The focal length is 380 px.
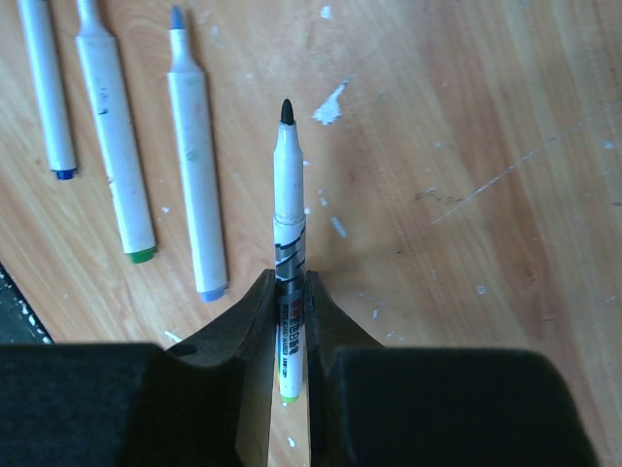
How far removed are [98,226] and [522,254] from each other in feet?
0.604

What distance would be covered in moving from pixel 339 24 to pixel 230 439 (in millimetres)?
113

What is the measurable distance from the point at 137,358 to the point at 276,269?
92 millimetres

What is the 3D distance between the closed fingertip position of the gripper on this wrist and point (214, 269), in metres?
0.034

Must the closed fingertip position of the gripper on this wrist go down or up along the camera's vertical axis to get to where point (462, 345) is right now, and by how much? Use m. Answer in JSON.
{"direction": "down", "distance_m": 0.023}

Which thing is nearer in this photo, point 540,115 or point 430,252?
point 540,115

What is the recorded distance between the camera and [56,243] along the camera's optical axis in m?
0.202

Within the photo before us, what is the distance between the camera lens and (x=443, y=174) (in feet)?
0.396

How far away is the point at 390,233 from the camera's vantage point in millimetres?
134

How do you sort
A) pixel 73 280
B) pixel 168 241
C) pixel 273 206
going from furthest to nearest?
1. pixel 73 280
2. pixel 168 241
3. pixel 273 206

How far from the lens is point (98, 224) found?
0.184m

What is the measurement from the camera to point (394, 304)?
0.474 feet

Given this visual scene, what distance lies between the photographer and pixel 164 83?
5.62 inches

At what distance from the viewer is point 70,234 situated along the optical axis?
195mm

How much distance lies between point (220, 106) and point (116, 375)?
12.2 cm

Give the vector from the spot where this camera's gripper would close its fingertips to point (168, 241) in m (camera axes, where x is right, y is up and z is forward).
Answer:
(-0.057, 0.015, 0.023)

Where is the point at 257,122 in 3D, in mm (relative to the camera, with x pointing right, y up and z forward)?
(-18, 39, 136)

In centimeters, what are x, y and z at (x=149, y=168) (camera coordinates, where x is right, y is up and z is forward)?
(-6.8, 2.6, 16.1)

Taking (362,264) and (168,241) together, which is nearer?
(362,264)

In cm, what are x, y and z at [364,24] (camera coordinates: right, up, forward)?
(1.7, 6.2, 11.2)

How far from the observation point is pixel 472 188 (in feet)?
0.391

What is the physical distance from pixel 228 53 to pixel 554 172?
11.1 cm

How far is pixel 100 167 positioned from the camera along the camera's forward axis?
0.558 ft

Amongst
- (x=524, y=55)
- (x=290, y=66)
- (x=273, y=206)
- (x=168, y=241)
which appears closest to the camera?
(x=524, y=55)

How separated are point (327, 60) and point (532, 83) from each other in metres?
0.060

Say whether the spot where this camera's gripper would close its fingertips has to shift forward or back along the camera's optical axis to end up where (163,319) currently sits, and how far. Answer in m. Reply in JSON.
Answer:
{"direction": "forward", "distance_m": 0.045}

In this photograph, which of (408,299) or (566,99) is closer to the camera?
(566,99)
